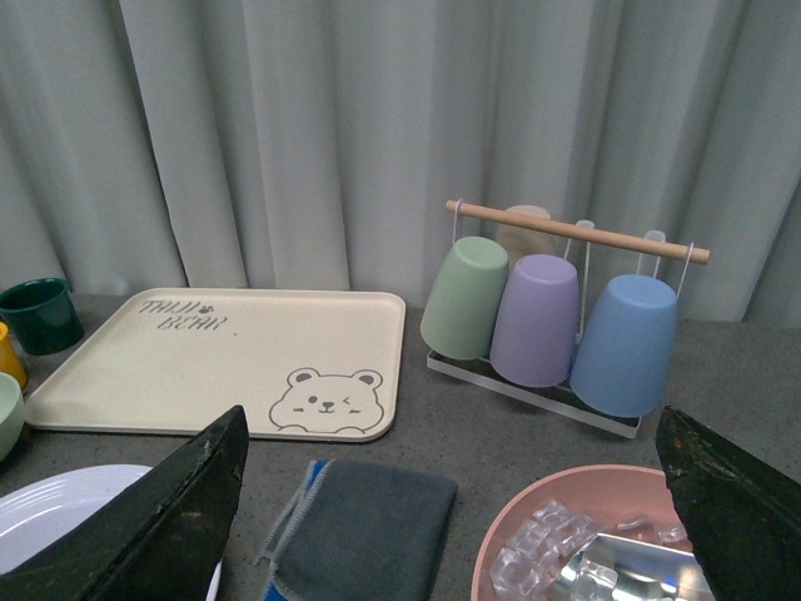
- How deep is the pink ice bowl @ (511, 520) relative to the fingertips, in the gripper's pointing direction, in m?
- The pink ice bowl @ (511, 520): 0.128 meters.
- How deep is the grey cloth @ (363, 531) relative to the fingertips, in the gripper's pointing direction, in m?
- The grey cloth @ (363, 531): 0.167 meters.
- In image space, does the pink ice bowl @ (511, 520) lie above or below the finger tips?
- In the picture, the pink ice bowl @ (511, 520) is below the finger tips.
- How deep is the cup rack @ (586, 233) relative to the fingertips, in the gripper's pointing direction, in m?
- The cup rack @ (586, 233): 0.384 meters.
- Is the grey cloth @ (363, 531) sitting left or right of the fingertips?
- Going by the photo, left.
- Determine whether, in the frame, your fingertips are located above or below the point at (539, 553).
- In the frame, the fingertips are above the point at (539, 553).
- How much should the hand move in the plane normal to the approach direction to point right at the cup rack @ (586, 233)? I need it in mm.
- To line the gripper up with the cup rack @ (586, 233) in its own frame, it should move 173 millimeters right and 113 millimeters down.
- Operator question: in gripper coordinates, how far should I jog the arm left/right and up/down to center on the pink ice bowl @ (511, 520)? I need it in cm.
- Move the gripper 6.1 centimeters right and 20.4 centimeters down.
